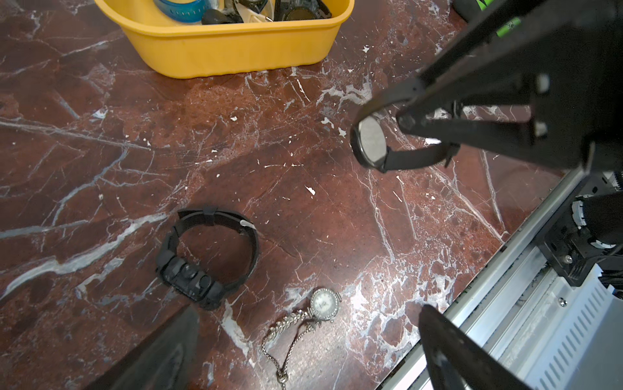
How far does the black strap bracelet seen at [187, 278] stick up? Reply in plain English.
It's 52 mm tall.

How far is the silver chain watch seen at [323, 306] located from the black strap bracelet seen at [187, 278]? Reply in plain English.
It's about 117 mm.

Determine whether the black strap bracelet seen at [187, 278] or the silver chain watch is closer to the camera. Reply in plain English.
The black strap bracelet, by the look of it.

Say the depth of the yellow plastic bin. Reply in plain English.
I'd say 197 mm.

